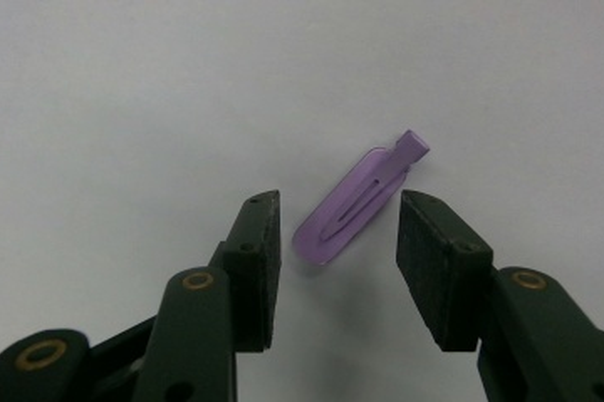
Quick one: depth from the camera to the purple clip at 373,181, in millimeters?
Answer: Roughly 117 mm.
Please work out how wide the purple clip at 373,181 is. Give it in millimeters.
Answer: It measures about 15 mm.
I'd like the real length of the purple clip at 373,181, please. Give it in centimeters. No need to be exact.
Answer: About 5 cm.
